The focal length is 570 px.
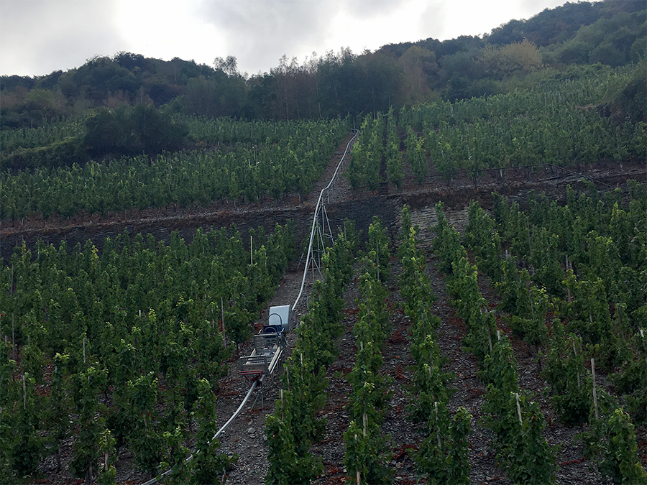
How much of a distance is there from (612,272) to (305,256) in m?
13.5

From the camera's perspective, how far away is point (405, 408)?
11.5 m

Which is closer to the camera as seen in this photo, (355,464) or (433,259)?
(355,464)

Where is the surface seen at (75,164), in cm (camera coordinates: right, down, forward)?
(-1670, -522, 3816)

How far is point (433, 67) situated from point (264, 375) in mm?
61424

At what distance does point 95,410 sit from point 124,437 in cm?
113

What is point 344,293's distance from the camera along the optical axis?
821 inches

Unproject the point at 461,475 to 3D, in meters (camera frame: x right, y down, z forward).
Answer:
(2.13, 3.58, 8.72)

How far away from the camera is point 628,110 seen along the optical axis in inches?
1222

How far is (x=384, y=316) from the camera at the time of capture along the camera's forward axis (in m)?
15.7

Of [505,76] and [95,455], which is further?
[505,76]

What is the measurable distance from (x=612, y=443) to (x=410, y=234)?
12455 millimetres

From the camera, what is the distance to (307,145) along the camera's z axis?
128 feet

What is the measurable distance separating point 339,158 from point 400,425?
94.5 feet

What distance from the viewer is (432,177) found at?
3030 cm

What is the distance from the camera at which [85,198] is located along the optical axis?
30.9m

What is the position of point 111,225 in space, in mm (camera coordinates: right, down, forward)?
(-11010, -897, 29516)

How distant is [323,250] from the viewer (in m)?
22.5

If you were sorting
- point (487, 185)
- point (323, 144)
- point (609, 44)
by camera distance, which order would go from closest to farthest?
point (487, 185) → point (323, 144) → point (609, 44)

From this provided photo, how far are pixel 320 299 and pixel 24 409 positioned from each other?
7.91 m

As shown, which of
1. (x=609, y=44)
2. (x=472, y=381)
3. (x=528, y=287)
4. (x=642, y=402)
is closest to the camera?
(x=642, y=402)

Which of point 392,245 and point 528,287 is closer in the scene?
point 528,287

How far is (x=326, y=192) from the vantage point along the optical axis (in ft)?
99.8
